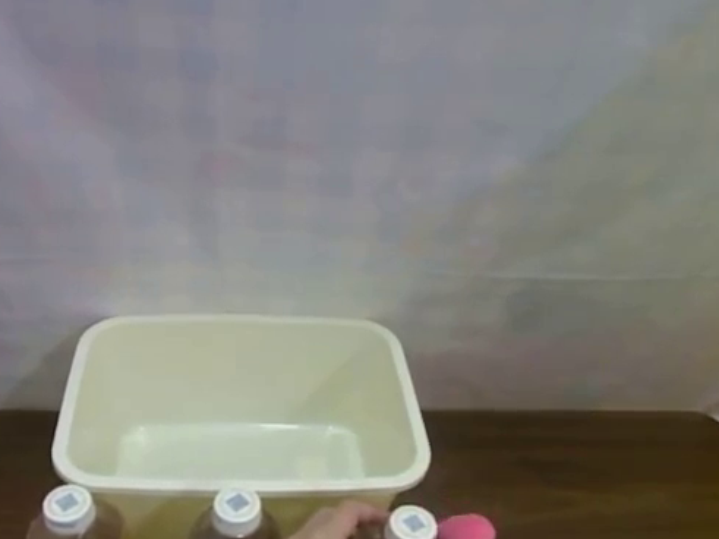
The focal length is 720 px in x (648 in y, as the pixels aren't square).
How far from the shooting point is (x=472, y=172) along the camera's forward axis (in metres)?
0.51

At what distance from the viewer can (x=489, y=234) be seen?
563mm

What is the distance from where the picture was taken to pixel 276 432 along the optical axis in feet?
2.26

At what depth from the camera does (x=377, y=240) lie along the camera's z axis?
558 millimetres

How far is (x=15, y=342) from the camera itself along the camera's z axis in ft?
2.04

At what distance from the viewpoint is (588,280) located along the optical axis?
2.047 ft

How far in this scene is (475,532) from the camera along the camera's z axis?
1.536ft

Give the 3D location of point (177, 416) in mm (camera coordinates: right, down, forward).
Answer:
(-174, 156, 664)

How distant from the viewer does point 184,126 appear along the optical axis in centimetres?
46.7

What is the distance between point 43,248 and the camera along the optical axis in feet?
1.77
